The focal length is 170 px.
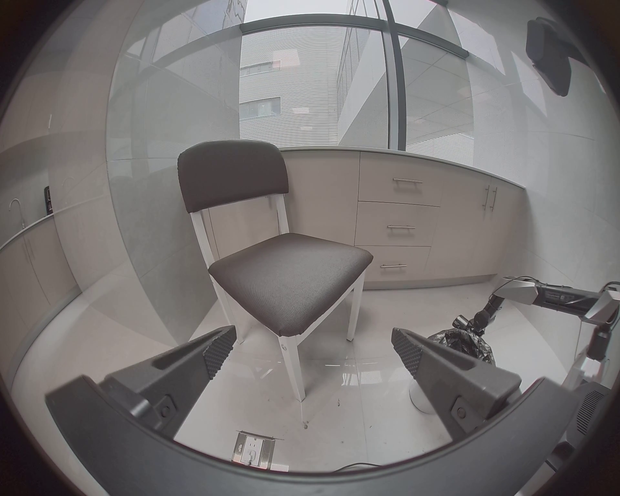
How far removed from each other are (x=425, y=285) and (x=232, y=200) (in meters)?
1.212

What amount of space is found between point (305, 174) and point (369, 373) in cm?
86.7

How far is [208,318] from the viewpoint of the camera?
2.565ft

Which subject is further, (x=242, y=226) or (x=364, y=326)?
(x=242, y=226)

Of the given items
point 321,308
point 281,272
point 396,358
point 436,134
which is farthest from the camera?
point 436,134

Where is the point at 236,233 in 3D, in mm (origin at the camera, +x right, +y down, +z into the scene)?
(-384, -70, 835)

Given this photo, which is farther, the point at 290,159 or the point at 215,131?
the point at 215,131

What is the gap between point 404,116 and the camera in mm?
878

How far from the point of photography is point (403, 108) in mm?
856

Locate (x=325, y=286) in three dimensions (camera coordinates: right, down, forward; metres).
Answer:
(0.035, 0.085, 0.348)

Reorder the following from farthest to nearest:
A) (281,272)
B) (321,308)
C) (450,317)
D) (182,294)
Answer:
(450,317) > (182,294) > (281,272) > (321,308)

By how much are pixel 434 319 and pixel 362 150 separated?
36.76 inches

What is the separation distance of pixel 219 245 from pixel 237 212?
0.770 feet

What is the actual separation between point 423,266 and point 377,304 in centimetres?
35.0

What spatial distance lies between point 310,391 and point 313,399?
0.032 meters

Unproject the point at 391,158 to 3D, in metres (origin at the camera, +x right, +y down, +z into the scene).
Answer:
(0.366, -0.393, 0.644)

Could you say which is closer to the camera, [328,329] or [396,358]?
[396,358]

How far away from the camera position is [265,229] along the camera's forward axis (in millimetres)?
820

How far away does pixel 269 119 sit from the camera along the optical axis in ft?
3.298

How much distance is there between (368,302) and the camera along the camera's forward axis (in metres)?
0.914

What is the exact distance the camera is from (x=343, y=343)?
0.673 m

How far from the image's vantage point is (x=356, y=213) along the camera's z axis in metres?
0.761

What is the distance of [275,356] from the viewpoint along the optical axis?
618mm
